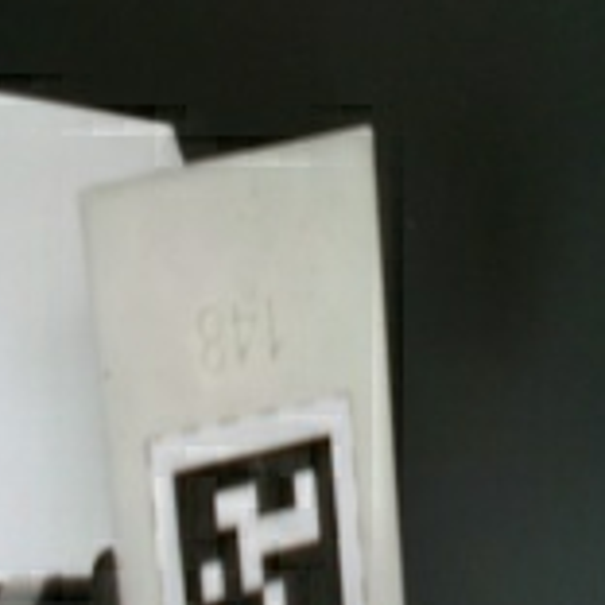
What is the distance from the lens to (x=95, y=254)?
7.5cm

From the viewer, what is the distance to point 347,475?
7.6cm

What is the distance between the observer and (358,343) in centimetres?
7.5

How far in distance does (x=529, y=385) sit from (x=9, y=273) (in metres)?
0.092

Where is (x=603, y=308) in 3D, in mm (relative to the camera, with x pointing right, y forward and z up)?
(53, 106, -1)

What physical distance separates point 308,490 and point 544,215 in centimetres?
5.5

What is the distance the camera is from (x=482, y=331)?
108mm

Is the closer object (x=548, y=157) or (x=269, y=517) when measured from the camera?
(x=269, y=517)

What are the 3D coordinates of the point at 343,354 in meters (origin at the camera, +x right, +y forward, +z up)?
(0.005, 0.075, -0.004)

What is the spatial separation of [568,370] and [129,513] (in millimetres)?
75

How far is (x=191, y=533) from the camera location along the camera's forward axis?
0.078 metres

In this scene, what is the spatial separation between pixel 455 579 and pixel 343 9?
0.062 meters

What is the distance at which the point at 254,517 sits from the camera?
7.7 cm

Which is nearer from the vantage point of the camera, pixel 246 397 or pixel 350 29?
pixel 246 397

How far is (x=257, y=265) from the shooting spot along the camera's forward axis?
74 millimetres

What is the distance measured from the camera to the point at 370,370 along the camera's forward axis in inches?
2.94

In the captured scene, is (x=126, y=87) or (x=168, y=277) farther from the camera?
(x=126, y=87)

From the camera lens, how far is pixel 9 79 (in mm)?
107

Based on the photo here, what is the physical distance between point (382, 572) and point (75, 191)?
2.57 inches

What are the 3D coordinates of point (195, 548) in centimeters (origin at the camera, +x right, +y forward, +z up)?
(-1.3, 7.8, -1.7)

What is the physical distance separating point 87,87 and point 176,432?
4.7cm
